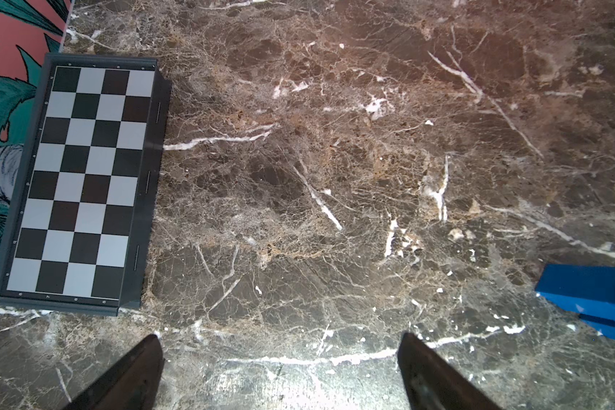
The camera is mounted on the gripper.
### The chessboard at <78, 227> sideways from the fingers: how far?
Left 193 millimeters

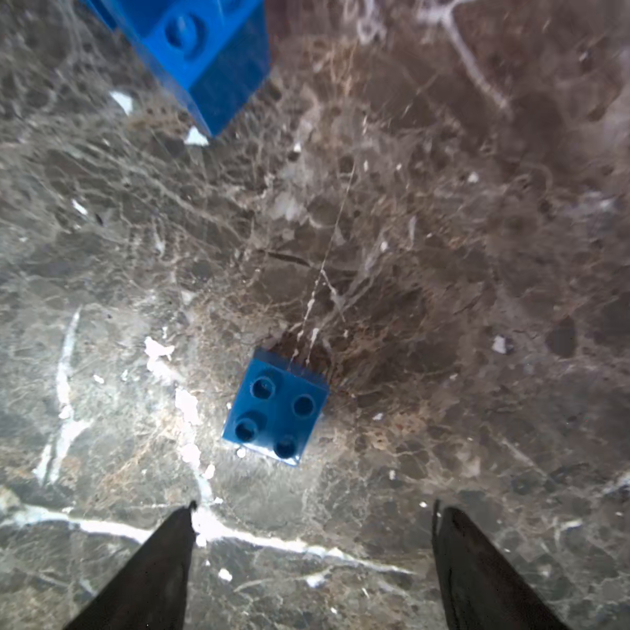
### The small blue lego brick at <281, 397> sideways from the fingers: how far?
Left 13 millimeters

